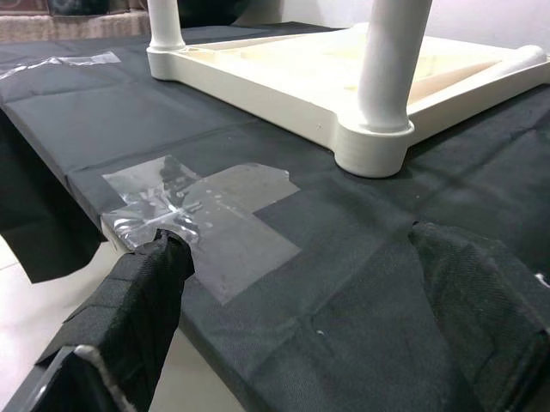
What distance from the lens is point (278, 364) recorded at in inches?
5.43

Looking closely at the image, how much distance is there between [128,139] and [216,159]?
0.297ft

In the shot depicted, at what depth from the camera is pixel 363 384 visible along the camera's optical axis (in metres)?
0.13

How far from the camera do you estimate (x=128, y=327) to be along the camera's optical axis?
66 millimetres

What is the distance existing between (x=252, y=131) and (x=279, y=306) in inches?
8.17

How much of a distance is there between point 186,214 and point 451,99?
0.25 meters

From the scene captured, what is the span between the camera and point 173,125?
0.34 metres

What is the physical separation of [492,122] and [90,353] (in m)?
0.42

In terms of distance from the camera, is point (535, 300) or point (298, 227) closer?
point (535, 300)

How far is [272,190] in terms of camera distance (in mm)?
246

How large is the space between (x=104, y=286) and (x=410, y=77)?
230mm

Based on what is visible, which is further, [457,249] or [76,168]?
[76,168]

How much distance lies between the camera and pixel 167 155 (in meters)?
0.28

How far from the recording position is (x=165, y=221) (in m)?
0.21

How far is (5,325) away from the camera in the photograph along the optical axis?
869 mm

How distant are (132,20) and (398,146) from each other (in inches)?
44.50

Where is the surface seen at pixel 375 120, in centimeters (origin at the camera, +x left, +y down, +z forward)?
(-6.8, -6.0, 24.4)

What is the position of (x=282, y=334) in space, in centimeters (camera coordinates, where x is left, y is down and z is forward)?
(-0.1, 5.5, 15.0)

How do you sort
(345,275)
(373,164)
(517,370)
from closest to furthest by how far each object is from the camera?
(517,370) → (345,275) → (373,164)

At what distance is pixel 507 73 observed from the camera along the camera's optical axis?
39.2cm

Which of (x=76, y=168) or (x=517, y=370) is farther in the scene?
(x=76, y=168)

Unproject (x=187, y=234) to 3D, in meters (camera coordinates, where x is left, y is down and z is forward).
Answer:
(0.054, 0.017, 0.204)

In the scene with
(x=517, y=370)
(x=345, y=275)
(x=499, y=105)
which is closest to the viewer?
(x=517, y=370)
